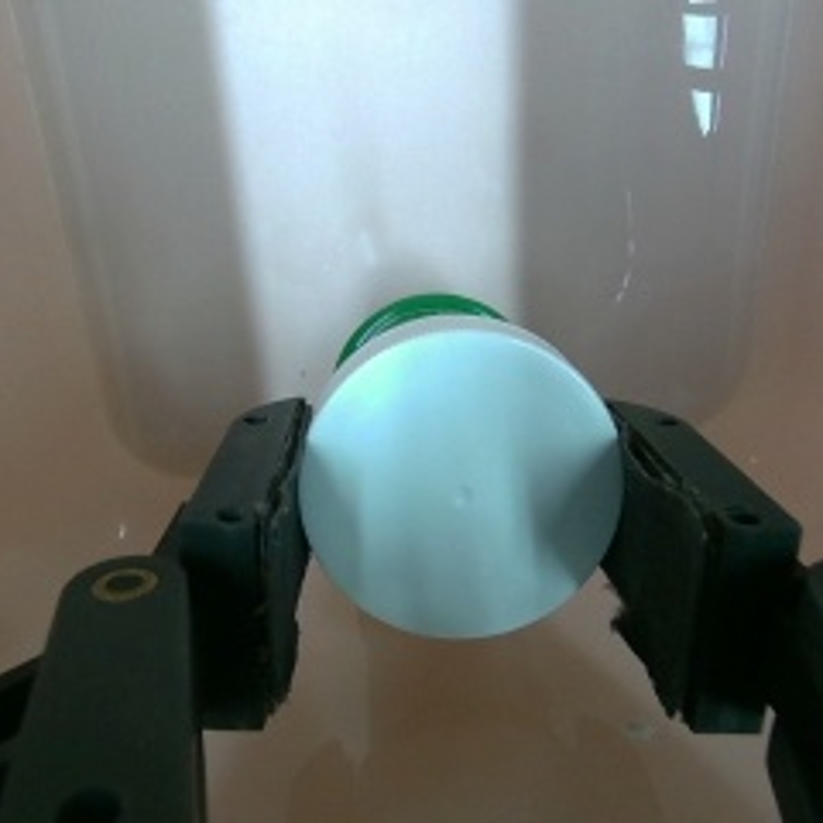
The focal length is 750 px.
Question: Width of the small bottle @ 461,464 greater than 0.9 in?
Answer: Yes

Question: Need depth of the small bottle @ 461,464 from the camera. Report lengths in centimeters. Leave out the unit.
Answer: 8.9

